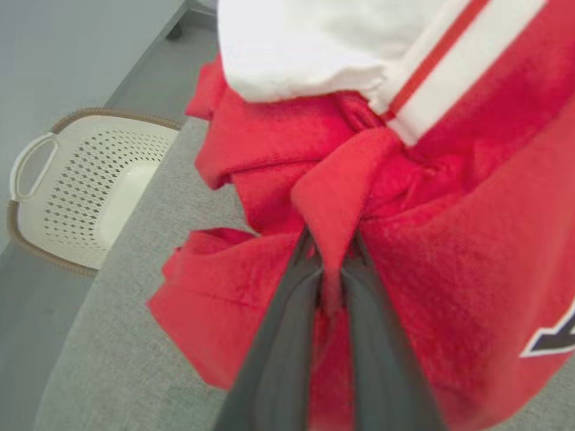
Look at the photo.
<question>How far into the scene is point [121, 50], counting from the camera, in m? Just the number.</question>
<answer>0.548</answer>
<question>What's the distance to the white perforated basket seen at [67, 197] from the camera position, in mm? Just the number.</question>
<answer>539</answer>
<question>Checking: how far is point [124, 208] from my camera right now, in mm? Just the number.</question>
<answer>584</answer>
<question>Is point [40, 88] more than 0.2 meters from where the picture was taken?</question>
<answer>Yes</answer>
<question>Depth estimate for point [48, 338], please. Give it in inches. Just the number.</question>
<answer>21.5</answer>
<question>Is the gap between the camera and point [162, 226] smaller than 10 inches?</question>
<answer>Yes</answer>
